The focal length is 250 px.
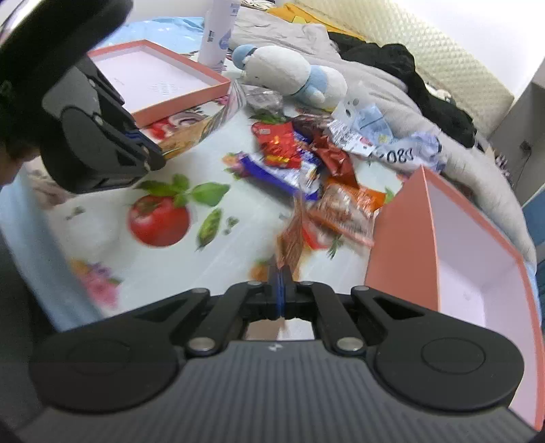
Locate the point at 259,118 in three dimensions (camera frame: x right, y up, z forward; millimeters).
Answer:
(-31, 168, 437)

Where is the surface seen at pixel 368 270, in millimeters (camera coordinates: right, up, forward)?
(116, -75, 300)

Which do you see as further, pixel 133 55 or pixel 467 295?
pixel 133 55

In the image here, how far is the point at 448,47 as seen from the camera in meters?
1.183

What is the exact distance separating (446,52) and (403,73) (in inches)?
43.39

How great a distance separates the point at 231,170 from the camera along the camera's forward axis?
329mm

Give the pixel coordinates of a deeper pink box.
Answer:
(452,252)

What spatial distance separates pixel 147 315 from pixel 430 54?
2.009 metres

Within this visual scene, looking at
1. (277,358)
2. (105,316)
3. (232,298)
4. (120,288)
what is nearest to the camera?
(277,358)

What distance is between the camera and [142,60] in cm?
44.5

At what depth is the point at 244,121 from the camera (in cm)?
41.4

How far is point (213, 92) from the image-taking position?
408mm

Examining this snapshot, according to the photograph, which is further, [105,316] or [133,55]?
[133,55]

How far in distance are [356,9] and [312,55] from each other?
131.6 centimetres

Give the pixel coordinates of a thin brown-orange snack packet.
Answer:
(293,235)

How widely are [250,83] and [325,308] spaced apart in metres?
0.512

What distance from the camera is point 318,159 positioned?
0.382m

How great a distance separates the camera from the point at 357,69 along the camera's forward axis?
1.929ft

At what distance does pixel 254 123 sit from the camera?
0.420 metres
